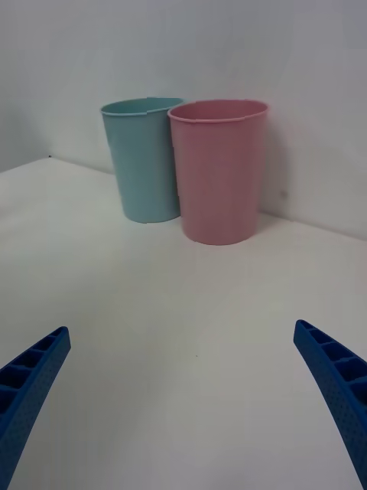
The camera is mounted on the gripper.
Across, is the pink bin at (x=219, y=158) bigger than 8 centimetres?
Yep
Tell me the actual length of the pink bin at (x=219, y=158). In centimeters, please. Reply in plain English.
I'd say 26.6 centimetres.
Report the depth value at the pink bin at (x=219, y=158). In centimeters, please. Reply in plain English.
The pink bin at (x=219, y=158) sits about 45.8 centimetres away.
